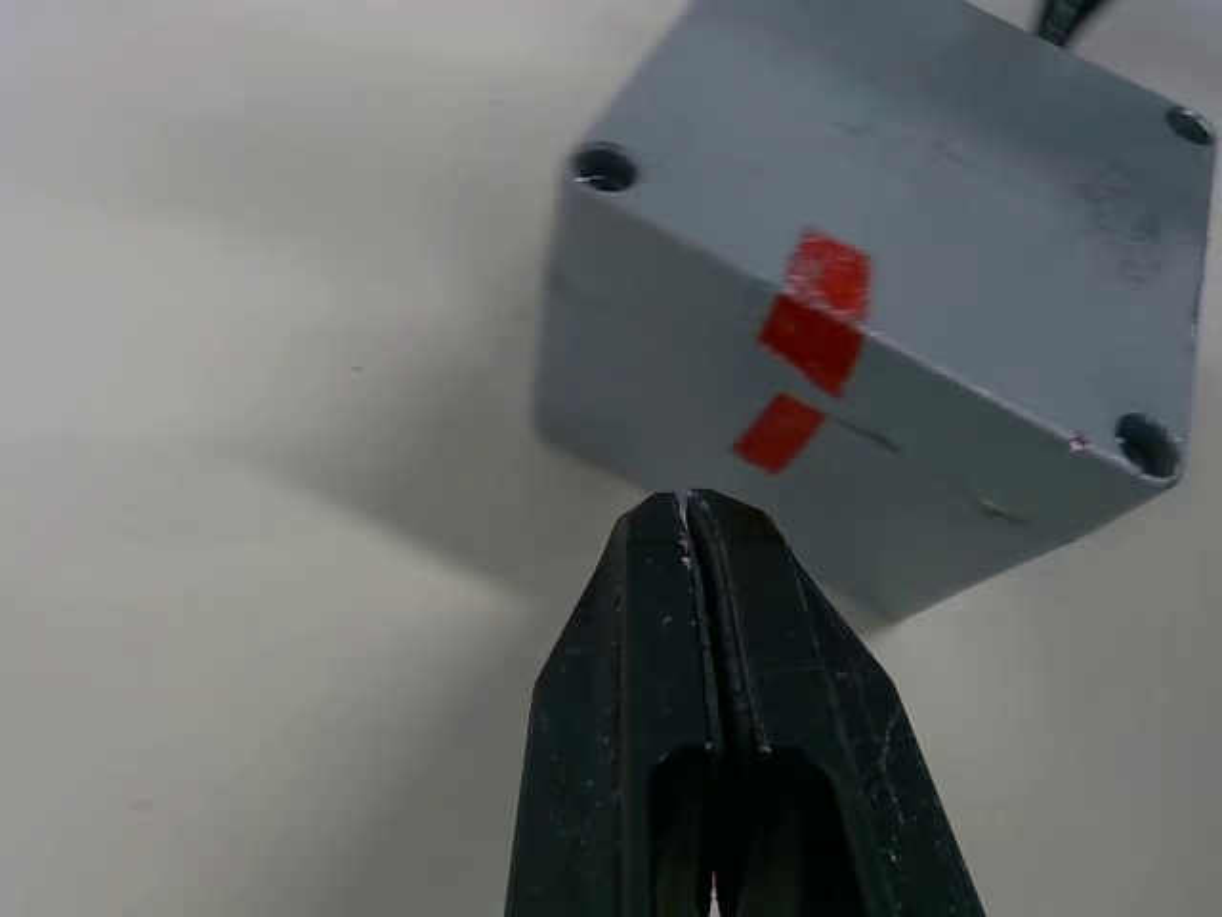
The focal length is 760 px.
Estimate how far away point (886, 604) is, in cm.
12.2
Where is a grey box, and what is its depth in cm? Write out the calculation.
Location: (875, 266)
Edges: (584, 143), (1186, 434)
Size in the image = sqrt((1186 - 584)^2 + (434 - 143)^2) = 669 px
Actual size: about 7.5 cm
Distance = focal length * actual size / size in the image = 760 * 7.5 / 669 = 8.5 cm
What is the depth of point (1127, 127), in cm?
11.0
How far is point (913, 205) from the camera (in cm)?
9.3
